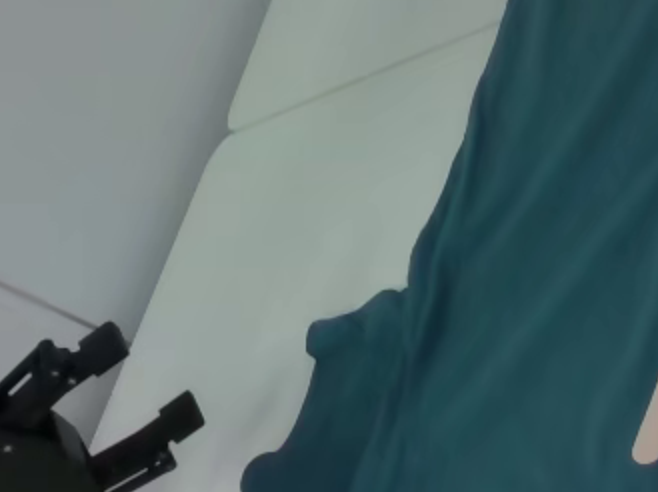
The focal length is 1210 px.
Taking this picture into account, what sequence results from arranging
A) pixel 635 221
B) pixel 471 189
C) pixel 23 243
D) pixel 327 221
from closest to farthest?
pixel 635 221 < pixel 471 189 < pixel 327 221 < pixel 23 243

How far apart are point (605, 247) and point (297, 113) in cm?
37.5

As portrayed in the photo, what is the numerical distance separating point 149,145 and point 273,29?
0.13 meters

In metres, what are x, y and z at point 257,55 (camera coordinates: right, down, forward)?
(-0.056, -0.149, 0.937)

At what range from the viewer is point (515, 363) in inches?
19.10

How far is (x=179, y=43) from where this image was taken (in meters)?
0.95

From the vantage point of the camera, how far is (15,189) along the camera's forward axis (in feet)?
2.90

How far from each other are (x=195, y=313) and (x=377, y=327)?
0.26 m

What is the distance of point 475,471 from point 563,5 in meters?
0.23

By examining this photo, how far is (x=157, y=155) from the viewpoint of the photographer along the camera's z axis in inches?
36.88

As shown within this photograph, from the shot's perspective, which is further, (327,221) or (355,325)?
(327,221)

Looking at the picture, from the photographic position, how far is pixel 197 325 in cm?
80.3

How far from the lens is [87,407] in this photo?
906mm

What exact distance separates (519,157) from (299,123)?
27.4 centimetres

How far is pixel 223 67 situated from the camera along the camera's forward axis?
3.177ft

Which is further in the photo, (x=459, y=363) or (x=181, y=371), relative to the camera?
(x=181, y=371)

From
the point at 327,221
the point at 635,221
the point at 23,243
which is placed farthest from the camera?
the point at 23,243

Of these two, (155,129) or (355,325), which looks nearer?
(355,325)

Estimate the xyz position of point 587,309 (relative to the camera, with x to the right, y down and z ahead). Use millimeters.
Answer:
(96, 23, 466)

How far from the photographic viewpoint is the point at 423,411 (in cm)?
52.4

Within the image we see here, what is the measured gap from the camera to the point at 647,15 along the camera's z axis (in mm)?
524

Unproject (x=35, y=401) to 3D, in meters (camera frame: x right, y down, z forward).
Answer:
(-0.134, 0.071, 0.553)

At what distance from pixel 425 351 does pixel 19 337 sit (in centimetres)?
43.6
